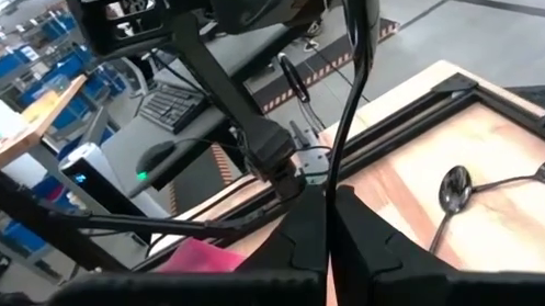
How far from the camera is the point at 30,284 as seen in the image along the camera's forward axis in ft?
8.729

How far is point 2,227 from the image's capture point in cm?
213.7

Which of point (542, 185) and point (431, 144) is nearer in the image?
point (542, 185)

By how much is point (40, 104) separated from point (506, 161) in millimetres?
2556

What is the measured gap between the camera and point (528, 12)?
6.753ft

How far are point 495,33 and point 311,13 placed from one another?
8.143 ft

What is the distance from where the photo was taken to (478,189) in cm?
47.4

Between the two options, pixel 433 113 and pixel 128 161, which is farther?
pixel 128 161

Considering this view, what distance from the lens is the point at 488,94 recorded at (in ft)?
1.873

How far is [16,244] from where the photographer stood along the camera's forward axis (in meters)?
2.167

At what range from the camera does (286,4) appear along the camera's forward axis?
11.8cm

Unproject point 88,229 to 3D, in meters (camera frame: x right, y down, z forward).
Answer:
(-0.307, 0.128, 0.615)

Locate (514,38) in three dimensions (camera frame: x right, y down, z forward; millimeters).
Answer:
(1410, -663, 1954)

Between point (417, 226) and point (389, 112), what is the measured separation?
280mm

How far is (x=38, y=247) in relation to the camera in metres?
2.218

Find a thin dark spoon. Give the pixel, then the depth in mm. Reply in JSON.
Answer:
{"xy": [455, 190], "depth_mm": 476}

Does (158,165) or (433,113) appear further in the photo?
(158,165)

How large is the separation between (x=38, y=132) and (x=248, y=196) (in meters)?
1.624
